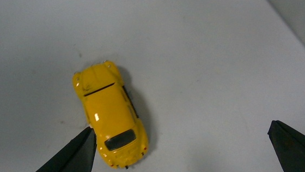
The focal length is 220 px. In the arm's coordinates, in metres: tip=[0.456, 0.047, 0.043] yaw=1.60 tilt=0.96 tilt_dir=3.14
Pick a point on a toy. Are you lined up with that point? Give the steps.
Toy: pixel (111, 115)
Where the gripper would land if lowered vertically: (156, 155)
Offset right in the image ≈ -0.041 m
Offset up in the image ≈ 0.027 m
Image right, in the arm's axes = (cos(yaw), sin(yaw)) = (cos(1.60), sin(1.60)) = (-0.029, 1.000)
Image up, in the arm's axes = (-sin(yaw), cos(yaw)) = (-1.000, -0.029)
Move = offset right · image right + offset up · image up = -0.041 · (-0.029, 1.000) + 0.027 · (-1.000, -0.029) = (-0.026, -0.042) m
New position = tip + move = (0.456, 0.047) + (-0.026, -0.042) = (0.430, 0.005) m
Distance to move = √((-0.026)² + (-0.042)²) = 0.049 m
Lined up (within 0.02 m)? 0.049 ≥ 0.02, so no
